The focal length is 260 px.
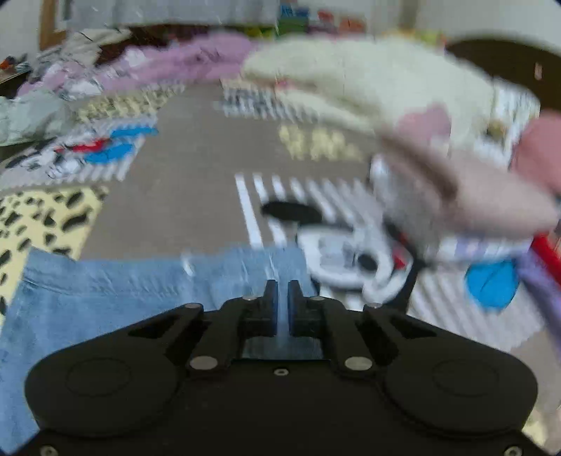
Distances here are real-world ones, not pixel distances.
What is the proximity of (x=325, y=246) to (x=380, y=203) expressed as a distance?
0.414 feet

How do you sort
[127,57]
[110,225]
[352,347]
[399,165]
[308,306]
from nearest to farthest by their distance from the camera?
[352,347]
[308,306]
[110,225]
[399,165]
[127,57]

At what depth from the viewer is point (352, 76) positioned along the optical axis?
0.550 metres

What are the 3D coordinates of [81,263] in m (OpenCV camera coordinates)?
(-0.184, 0.035, 0.187)

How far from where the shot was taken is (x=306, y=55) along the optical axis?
64.5 centimetres

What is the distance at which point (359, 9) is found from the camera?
1.067 m

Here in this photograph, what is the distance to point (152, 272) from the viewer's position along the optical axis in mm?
196

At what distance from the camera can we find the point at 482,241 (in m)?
0.223

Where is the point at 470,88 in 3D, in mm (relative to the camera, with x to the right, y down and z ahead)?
(540, -395, 527)

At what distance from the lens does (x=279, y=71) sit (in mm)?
685

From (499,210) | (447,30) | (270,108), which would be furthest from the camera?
(447,30)

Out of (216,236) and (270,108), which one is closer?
(216,236)

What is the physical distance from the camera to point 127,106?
580 millimetres

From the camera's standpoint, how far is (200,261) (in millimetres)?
217

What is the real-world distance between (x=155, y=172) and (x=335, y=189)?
24.9cm

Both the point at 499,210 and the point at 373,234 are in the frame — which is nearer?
the point at 499,210

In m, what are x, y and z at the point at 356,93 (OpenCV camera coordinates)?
(0.178, -0.316, 0.551)

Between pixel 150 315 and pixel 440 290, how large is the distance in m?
0.270

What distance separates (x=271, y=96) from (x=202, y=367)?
0.759m

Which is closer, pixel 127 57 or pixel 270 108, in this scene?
pixel 270 108

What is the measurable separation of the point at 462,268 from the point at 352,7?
152.6 centimetres

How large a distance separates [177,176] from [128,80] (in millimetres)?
753

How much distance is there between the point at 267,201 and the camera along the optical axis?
0.304 metres
